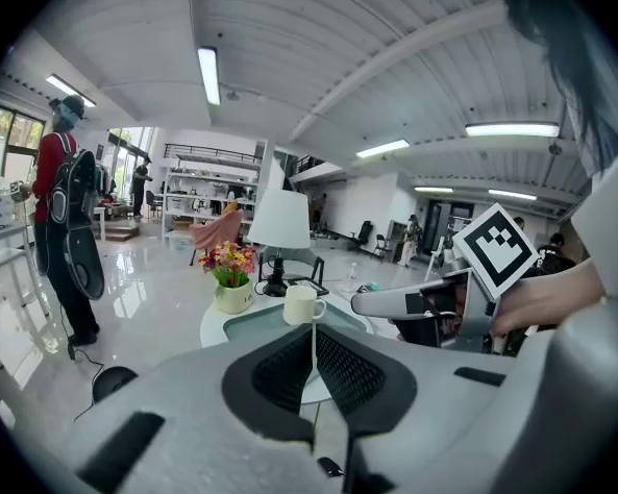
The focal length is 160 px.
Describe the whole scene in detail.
A gripper with dark textured fingers points toward a small white table holding a pale cup, a potted bunch of colorful flowers and a lamp with a white shade. Around it is a large white room with a shiny floor, shelves, chairs and several people, including one on the left wearing a red top and a dark backpack. On the right, an arm reaches in beside a device bearing a black-and-white square marker.

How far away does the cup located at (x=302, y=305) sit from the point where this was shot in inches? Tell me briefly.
The depth at the cup located at (x=302, y=305) is 14.9 inches.

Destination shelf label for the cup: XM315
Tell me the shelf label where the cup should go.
The cup should go to the shelf labeled XM315.

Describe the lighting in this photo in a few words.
Bright indoor light, slightly hazy

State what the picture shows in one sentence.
A wide-angle view from a gripper shows a cup, flowers and a lamp on a small table in a large, bright room with people in the background.

